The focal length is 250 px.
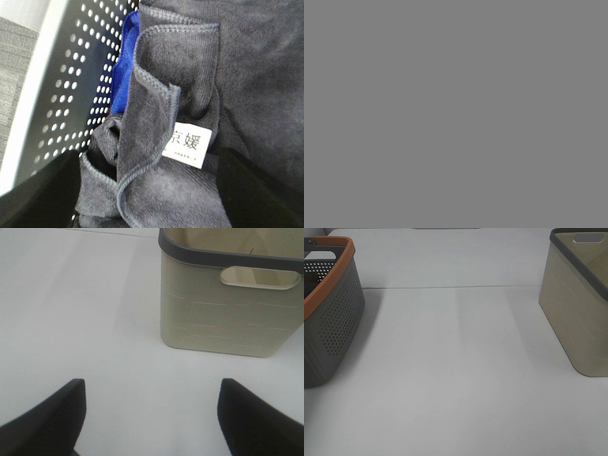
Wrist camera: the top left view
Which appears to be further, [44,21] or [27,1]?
[27,1]

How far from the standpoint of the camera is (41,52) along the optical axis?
0.14 metres

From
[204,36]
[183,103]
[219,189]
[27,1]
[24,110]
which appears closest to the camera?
[219,189]

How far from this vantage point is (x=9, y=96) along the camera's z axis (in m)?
1.12

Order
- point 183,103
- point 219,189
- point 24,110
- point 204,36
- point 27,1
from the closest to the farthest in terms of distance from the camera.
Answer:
point 219,189 < point 24,110 < point 204,36 < point 183,103 < point 27,1

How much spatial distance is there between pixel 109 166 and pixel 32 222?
0.14 m

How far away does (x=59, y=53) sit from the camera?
0.15m

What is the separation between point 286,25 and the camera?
0.17 metres

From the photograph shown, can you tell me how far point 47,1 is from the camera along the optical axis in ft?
1.03

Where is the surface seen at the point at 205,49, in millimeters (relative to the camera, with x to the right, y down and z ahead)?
(37, -44, 169)

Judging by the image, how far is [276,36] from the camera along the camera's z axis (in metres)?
0.18

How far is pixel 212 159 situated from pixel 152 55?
85 millimetres

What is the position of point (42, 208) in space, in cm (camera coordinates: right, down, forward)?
(-3.6, 3.1, 8.2)

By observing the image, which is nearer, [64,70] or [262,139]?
[64,70]

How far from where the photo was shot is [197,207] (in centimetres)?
16.6

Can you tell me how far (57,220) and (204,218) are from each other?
101 mm

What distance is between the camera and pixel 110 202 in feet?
0.65

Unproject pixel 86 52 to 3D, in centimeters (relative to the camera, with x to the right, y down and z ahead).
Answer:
(-4.7, -4.4, 17.5)

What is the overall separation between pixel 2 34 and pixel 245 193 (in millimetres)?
1307

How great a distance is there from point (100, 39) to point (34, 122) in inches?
3.13

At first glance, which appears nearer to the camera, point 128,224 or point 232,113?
point 128,224

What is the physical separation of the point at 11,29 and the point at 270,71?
1227 mm

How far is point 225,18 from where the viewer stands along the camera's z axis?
18.0cm
